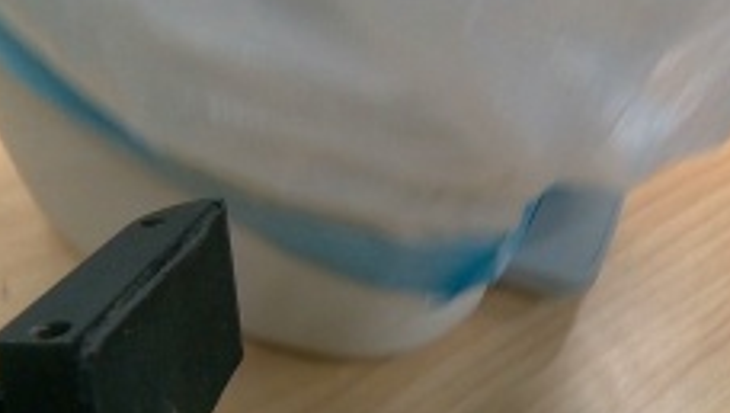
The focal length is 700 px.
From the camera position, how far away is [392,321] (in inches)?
8.09

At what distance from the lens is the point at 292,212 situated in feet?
0.556

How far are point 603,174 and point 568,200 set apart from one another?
0.401ft

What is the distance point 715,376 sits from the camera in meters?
0.221

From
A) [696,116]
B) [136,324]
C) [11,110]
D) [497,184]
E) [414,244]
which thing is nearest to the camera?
[136,324]

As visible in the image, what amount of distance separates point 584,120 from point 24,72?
5.12 inches

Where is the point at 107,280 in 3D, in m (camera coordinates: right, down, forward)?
(-0.028, 0.008, 0.083)

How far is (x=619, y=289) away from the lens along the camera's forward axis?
0.248 metres

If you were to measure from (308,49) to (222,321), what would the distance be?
0.045 metres

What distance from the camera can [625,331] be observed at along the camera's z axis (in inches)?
9.24

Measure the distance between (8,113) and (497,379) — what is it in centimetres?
16.5

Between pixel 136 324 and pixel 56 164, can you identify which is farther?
pixel 56 164

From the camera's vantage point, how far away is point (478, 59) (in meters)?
0.104

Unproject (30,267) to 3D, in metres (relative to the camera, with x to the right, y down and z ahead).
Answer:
(-0.114, 0.022, 0.256)

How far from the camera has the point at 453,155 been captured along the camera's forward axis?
0.439ft

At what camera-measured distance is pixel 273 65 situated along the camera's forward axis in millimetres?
118

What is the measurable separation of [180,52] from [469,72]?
4.6cm

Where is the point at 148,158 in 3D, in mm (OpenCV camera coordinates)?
(-52, -11, 180)

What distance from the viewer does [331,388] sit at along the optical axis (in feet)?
0.725

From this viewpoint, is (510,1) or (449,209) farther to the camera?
(449,209)

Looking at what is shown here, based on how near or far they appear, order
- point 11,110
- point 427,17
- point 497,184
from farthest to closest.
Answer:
point 11,110
point 497,184
point 427,17

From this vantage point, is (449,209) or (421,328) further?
(421,328)
